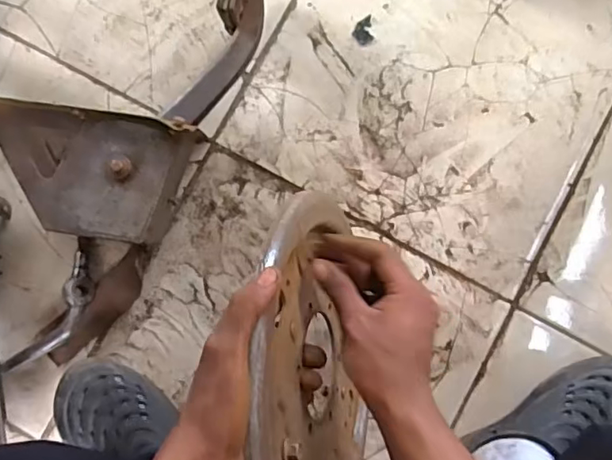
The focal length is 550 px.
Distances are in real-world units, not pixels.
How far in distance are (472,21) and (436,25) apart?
0.045m

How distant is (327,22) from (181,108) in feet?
0.700

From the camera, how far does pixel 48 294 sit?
65.6 centimetres

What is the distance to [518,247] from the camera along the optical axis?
655 mm

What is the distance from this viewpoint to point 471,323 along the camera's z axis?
648 millimetres

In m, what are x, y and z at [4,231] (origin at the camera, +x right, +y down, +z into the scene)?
(-0.366, 0.002, 0.664)

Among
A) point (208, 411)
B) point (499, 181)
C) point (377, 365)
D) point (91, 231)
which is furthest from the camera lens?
point (499, 181)

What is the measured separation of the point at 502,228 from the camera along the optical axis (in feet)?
2.156

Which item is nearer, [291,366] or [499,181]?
[291,366]

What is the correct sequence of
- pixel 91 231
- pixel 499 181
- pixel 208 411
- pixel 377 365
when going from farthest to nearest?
pixel 499 181, pixel 91 231, pixel 377 365, pixel 208 411

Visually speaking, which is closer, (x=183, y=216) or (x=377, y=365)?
(x=377, y=365)

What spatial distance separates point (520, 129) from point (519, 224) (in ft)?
0.373

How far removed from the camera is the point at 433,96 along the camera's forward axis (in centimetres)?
66.9

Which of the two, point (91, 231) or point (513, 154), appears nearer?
point (91, 231)

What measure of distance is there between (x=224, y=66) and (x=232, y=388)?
0.393 m

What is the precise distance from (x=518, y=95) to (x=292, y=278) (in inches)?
15.81

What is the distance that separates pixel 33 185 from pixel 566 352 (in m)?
0.619

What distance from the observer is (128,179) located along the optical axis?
0.594m

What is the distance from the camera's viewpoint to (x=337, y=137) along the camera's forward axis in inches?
26.25

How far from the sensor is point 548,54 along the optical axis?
667 mm

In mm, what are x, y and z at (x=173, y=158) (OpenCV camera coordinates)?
(-145, -78, 597)

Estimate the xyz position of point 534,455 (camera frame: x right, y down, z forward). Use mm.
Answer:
(217, 214, 532)

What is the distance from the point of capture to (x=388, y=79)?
0.670 metres
